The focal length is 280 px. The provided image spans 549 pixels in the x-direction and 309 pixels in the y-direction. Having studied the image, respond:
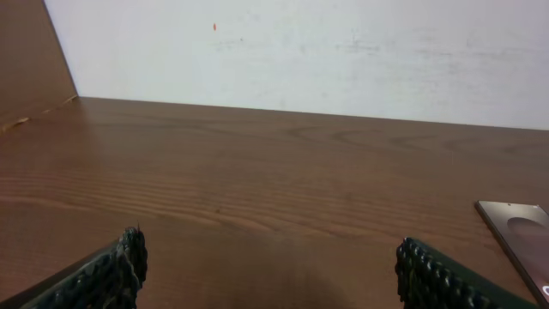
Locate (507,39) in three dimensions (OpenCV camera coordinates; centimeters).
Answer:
(41.0, -20.6, 48.9)

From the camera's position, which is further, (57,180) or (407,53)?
(407,53)

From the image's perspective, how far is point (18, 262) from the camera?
11.10 inches

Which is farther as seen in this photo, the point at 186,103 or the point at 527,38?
the point at 186,103

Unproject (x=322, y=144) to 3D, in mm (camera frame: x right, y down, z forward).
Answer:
(81, -18, 497)

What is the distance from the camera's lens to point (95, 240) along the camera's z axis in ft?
1.004

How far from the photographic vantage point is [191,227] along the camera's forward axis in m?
0.325

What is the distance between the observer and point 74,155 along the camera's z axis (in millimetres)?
455

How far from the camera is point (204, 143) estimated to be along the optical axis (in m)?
0.494

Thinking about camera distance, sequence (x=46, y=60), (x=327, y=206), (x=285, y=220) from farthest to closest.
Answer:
(x=46, y=60) > (x=327, y=206) > (x=285, y=220)

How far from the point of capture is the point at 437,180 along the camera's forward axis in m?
0.411

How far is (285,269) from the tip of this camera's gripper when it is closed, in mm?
203

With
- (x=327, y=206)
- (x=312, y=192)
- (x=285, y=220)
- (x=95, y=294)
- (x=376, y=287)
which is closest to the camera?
(x=95, y=294)

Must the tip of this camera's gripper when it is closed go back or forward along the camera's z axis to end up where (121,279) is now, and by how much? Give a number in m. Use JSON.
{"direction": "back", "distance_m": 0.018}

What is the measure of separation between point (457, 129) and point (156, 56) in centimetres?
65.3

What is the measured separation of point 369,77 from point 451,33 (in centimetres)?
15.6

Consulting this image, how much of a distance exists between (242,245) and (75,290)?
252 mm

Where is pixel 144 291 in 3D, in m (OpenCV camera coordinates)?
(-0.123, 0.127, 0.257)

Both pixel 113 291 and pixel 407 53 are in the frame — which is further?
pixel 407 53

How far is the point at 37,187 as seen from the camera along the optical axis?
15.05 inches

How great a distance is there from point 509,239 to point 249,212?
29.9 cm

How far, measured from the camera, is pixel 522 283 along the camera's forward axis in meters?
0.270

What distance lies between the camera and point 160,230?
1.051ft

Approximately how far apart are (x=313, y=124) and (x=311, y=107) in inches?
2.14

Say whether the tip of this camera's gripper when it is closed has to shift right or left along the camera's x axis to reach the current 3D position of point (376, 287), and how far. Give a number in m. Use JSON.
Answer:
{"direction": "right", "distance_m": 0.096}

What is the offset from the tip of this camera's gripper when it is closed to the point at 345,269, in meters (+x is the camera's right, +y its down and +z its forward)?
(0.071, 0.082, 0.186)

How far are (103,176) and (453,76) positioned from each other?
636mm
